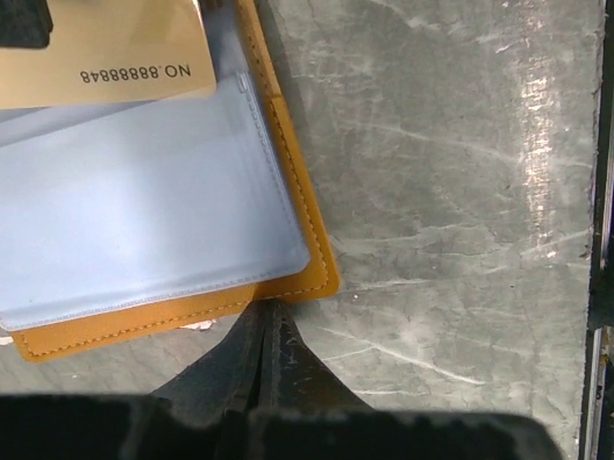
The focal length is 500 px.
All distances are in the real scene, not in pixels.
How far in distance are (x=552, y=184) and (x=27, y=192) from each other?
0.13 meters

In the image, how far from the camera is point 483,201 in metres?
0.13

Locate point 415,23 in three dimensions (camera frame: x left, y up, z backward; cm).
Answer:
(-2.4, 4.6, -11.4)

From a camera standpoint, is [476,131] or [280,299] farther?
[280,299]

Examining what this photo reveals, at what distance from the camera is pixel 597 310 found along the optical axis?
0.470 ft

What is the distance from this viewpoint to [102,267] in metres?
0.13

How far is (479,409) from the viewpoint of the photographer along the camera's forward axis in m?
0.16

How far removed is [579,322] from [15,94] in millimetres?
158

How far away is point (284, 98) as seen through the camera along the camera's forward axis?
0.12m

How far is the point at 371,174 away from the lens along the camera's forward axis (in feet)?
0.43

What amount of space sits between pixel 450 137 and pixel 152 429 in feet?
0.35

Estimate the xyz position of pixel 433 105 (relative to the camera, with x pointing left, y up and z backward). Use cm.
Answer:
(-3.0, 3.0, -12.1)

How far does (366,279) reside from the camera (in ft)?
0.47

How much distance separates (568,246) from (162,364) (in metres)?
0.13

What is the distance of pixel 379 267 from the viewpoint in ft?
0.47

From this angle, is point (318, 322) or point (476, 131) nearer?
point (476, 131)

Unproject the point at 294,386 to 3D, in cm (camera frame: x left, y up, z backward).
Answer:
(0.2, -2.6, -8.1)

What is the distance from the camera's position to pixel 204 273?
134 millimetres

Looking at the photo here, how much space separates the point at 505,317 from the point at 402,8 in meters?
0.09

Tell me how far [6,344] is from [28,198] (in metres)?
0.07

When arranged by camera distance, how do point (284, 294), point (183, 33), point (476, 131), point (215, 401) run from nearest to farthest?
point (215, 401), point (183, 33), point (476, 131), point (284, 294)

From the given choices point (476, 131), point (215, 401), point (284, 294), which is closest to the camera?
point (215, 401)

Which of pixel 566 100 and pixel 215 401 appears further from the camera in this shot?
pixel 566 100
